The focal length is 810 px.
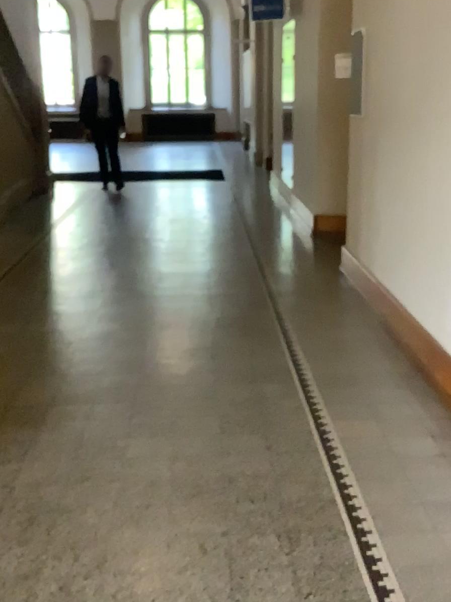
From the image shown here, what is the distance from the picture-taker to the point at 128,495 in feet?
9.78

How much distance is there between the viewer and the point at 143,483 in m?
3.07

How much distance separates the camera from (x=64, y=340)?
15.7 feet

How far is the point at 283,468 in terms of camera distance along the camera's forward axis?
3.17 meters

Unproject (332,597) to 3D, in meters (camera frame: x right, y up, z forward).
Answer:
(0.31, -0.86, 2.37)

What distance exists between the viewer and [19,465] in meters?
3.23

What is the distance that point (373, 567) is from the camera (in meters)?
2.51

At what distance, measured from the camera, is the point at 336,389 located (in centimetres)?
397

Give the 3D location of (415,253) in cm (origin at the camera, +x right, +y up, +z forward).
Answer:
(98, 24, 418)

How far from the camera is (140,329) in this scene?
499 centimetres

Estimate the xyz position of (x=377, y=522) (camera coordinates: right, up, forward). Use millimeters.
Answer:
(518, -750, 2773)

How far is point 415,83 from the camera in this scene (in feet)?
13.4

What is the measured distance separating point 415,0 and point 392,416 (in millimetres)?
2074
